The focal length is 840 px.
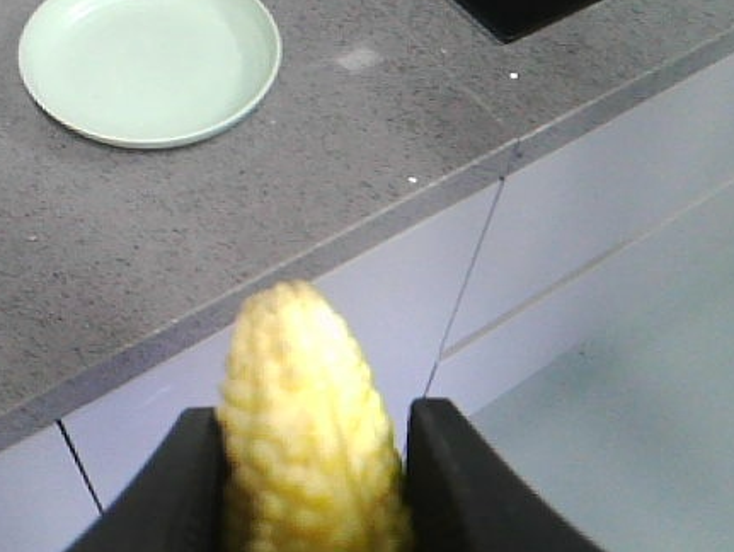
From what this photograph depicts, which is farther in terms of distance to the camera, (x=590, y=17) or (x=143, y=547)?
(x=590, y=17)

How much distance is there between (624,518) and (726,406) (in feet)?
0.94

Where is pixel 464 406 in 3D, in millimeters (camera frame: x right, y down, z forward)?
(138, 186, 1228)

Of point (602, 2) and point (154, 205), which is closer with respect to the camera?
point (154, 205)

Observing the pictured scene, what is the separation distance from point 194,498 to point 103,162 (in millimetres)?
536

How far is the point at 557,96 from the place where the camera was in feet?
2.20

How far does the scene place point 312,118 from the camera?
24.91 inches

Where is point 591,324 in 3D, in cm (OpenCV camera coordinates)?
(34.5, 7.4, 133.3)

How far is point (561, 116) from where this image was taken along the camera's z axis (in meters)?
0.66

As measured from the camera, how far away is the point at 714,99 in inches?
33.96

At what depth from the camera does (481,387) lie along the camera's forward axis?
1.20 m

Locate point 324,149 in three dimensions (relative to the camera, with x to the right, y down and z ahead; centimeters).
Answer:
(-3.1, -9.3, 61.7)

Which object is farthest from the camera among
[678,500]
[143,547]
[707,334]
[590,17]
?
[707,334]

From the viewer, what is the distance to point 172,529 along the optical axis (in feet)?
0.28

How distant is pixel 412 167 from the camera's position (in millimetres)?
616

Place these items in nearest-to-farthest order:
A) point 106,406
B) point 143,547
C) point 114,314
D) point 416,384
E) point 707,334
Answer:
1. point 143,547
2. point 114,314
3. point 106,406
4. point 416,384
5. point 707,334

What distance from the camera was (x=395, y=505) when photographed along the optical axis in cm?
11.5

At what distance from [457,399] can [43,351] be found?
2.442 feet

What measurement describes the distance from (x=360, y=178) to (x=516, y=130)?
13.2 cm

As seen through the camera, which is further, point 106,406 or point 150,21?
point 150,21

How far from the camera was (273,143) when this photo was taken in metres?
0.61

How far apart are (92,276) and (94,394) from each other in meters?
0.07

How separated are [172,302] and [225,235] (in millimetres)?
61
